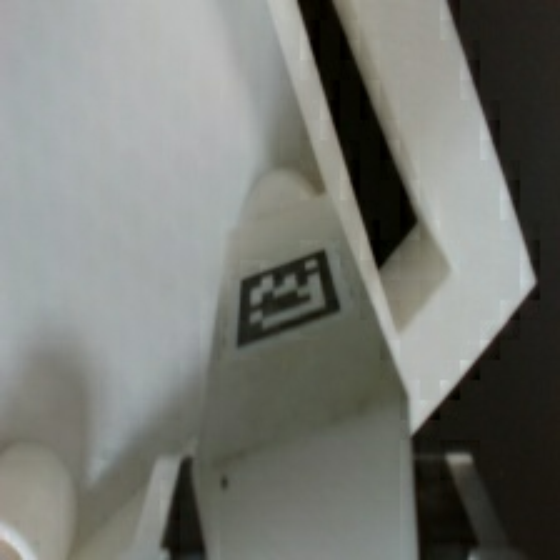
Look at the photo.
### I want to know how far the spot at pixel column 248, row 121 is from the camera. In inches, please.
5 inches

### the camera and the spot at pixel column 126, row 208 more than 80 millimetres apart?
yes

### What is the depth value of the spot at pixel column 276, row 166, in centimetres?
14 centimetres

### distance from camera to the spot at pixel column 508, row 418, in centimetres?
17 centimetres

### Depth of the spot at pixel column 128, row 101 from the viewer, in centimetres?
13 centimetres

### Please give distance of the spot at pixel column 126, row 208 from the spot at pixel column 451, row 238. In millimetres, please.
109 millimetres

